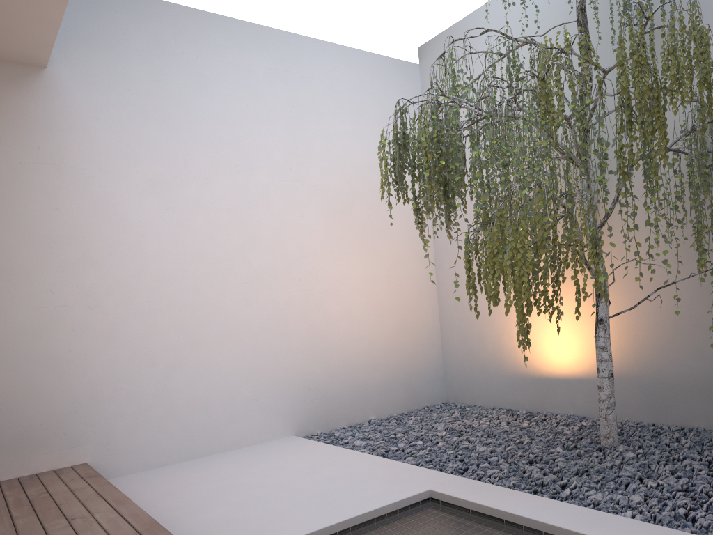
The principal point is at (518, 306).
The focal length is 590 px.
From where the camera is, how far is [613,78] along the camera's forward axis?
13.1 feet

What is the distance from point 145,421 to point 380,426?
63.2 inches

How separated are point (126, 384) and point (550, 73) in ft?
10.8

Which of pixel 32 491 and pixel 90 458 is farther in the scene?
pixel 90 458

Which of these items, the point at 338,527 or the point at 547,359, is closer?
the point at 338,527

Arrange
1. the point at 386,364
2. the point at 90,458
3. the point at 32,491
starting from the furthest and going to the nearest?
1. the point at 386,364
2. the point at 90,458
3. the point at 32,491

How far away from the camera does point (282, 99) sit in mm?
4623

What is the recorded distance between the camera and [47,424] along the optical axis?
11.6ft

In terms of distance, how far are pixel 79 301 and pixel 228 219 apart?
107 cm

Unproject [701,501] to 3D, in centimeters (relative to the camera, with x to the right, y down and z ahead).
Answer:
(78, 83, 249)

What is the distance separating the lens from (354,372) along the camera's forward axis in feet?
16.3

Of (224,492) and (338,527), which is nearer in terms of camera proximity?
(338,527)

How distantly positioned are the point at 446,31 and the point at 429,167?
2.82m

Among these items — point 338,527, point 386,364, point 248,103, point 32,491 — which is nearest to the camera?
point 338,527

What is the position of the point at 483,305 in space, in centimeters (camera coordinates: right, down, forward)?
(-33, -1, 512)

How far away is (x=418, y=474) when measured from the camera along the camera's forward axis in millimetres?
3183

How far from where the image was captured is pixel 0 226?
3.43 meters

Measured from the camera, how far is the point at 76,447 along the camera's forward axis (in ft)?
11.9

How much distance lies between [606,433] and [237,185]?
3246 mm

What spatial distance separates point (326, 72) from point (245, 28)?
67 cm

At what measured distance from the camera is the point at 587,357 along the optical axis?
14.2ft

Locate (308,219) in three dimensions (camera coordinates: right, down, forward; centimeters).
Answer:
(-173, -71, 473)

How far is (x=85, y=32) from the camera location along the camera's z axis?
3.75 metres
